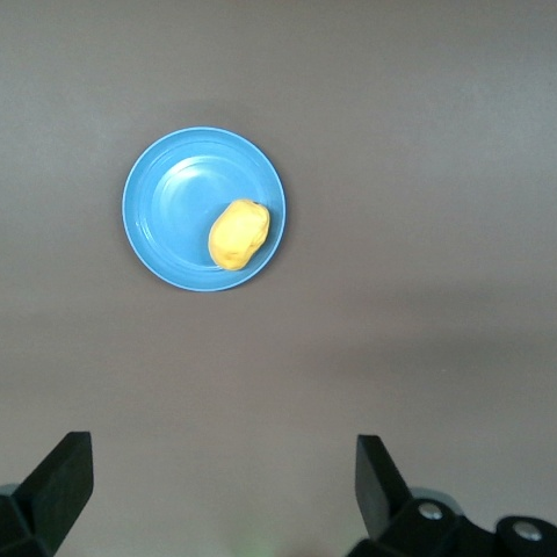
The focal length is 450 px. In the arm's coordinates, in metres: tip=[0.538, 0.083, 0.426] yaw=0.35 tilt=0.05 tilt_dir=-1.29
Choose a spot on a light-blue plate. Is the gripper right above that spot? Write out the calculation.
Light-blue plate: at (194, 171)
Spot straight below the gripper: (247, 273)
Gap right in the picture ≈ -0.063 m
Gap up in the picture ≈ 0.127 m
Picture right, in the arm's axes = (cos(yaw), sin(yaw)) = (cos(0.35), sin(0.35)) = (0.939, 0.343)
Picture up, in the arm's axes = (-sin(yaw), cos(yaw)) = (-0.343, 0.939)
Move = gap right * picture right + gap up * picture up = -0.063 * (0.939, 0.343) + 0.127 * (-0.343, 0.939) = (-0.103, 0.098) m
Goal = tip + move = (0.538, 0.083) + (-0.103, 0.098) = (0.435, 0.181) m
Distance to move = sqrt((-0.103)^2 + 0.098^2) = 0.142 m
Lined up (within 0.02 m)? 0.142 >= 0.02, so no
